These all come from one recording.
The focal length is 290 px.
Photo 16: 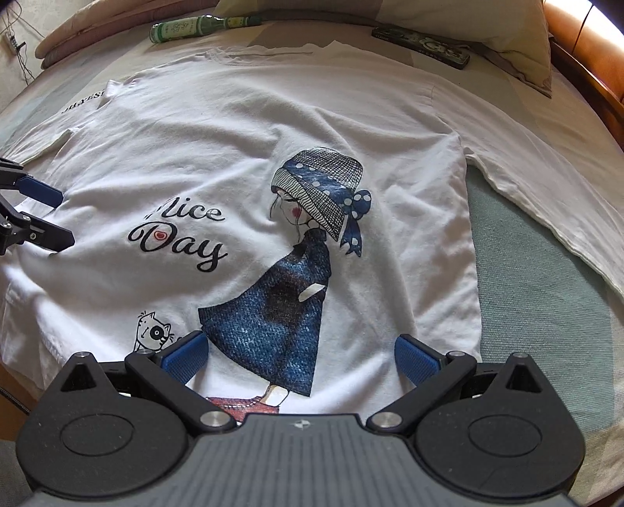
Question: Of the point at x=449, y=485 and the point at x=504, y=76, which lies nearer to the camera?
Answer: the point at x=449, y=485

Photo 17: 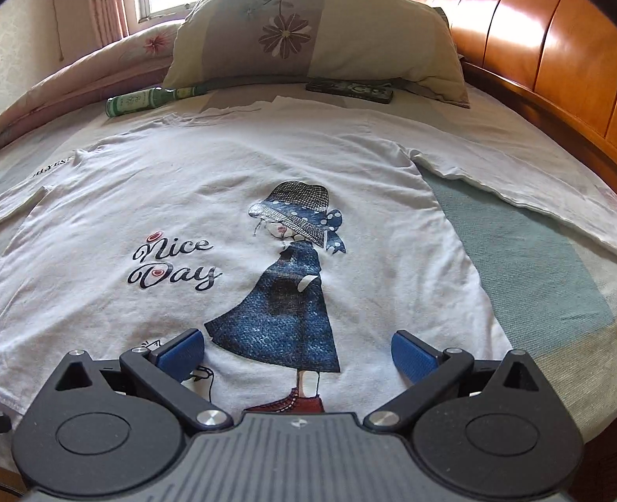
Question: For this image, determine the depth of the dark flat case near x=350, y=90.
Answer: 48.2 cm

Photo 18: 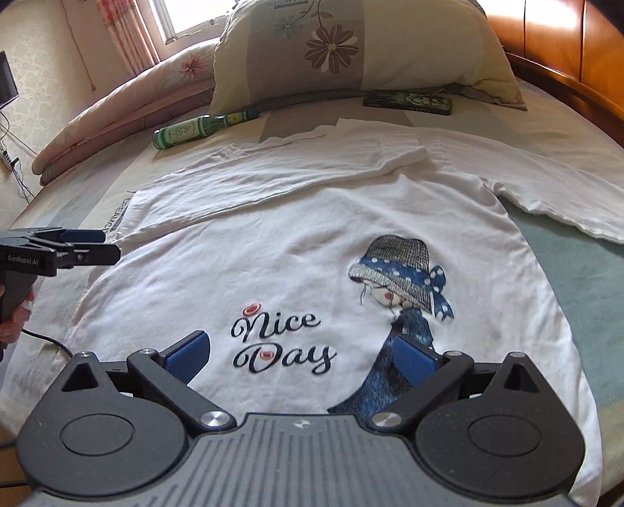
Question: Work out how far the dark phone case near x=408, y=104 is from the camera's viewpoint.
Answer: 42.4 cm

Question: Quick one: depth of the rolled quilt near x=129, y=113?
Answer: 77.3 cm

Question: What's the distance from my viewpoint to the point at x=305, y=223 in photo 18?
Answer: 26.1 cm

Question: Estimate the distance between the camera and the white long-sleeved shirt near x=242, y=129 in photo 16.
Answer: 22.4 cm

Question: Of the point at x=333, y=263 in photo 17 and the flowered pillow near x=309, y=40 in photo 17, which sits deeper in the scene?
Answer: the flowered pillow near x=309, y=40 in photo 17

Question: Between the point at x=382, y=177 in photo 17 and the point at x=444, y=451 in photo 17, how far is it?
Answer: 24.0 cm

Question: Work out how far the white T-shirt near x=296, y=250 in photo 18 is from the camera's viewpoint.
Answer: 24.2 cm

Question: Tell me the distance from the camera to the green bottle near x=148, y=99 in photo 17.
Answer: 49.9 cm

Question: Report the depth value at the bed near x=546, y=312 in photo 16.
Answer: 14.2 cm

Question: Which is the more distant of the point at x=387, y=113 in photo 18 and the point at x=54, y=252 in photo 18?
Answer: the point at x=387, y=113 in photo 18

